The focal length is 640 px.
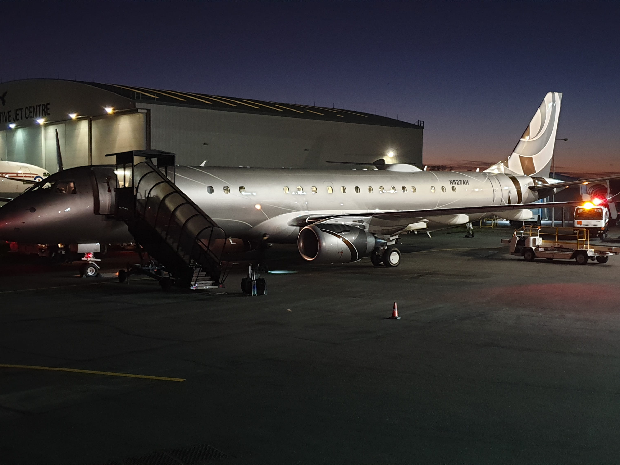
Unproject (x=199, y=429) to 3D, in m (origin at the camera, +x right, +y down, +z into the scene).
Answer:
(-1.20, 2.14, 6.99)

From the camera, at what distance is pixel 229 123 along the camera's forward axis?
149ft

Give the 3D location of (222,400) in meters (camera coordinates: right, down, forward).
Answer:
(-1.08, 2.09, 7.98)

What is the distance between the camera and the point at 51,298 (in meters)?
16.5

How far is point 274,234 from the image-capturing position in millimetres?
22941

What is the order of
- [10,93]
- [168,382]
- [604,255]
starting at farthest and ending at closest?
1. [10,93]
2. [604,255]
3. [168,382]

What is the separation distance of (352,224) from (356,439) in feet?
53.9

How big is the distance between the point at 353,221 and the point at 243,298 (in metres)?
7.66

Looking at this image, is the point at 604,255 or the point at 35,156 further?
the point at 35,156

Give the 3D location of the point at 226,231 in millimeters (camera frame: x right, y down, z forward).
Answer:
(-2923, -25, 22465)

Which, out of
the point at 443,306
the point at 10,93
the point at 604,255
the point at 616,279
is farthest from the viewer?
the point at 10,93

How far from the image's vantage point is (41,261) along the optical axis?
25.6m

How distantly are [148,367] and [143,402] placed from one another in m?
1.68

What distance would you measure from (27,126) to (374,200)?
40.1 meters

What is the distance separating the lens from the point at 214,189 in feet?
71.3

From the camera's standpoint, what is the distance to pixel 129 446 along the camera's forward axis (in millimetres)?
6562

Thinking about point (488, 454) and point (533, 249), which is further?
point (533, 249)

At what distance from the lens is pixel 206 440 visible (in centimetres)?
668

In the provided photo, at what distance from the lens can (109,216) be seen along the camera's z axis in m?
19.5

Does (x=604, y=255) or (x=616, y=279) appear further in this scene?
(x=604, y=255)

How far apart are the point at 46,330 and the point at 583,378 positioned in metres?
9.58

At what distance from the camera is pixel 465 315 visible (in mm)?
13686

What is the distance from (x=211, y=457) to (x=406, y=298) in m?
10.4
